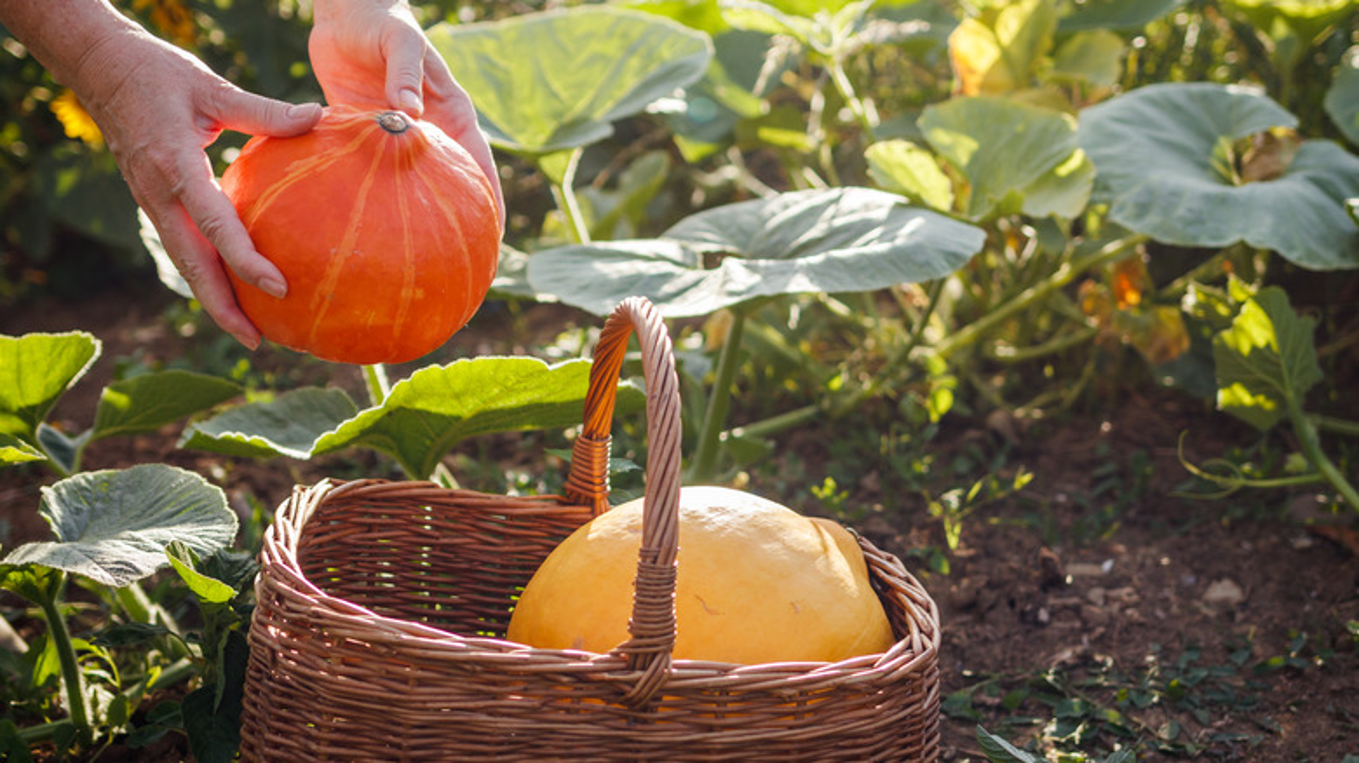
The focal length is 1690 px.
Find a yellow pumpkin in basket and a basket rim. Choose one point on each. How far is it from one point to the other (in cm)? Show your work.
Yellow pumpkin in basket: pixel (716, 586), depth: about 91.3 cm
Basket rim: pixel (560, 662), depth: about 81.6 cm
Gap in the image plane: about 8.2 cm
Depth gap = 91.3 - 81.6 = 9.7 cm
Distance = sqrt(gap in the image plane^2 + depth gap^2) = sqrt(8.2^2 + 9.7^2) = 12.7 cm
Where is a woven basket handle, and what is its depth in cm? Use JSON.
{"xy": [657, 481], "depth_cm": 83.7}
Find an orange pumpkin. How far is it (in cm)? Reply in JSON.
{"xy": [365, 236], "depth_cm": 89.5}
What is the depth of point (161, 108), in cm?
87.5
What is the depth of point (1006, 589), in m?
1.236
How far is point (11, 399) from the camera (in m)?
1.044
